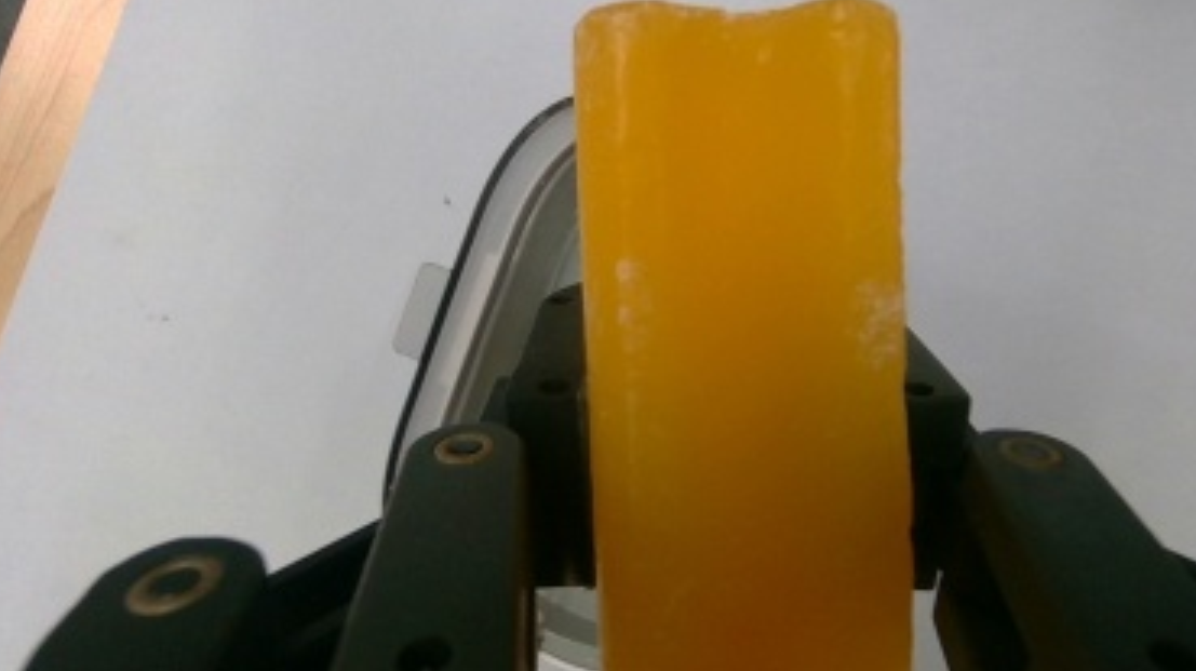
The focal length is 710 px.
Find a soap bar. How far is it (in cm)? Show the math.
Location: (734, 105)
Edge pixels: (587, 380), (901, 371)
Span in pixels = sqrt((901 - 587)^2 + (380 - 371)^2) = 314 px
Real span ≈ 3.4 cm
Depth = focal length * real span / span in pixels = 710 * 3.4 / 314 = 7.7 cm
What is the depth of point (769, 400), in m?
0.07
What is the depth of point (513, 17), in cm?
21.8
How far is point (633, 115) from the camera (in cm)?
7.2
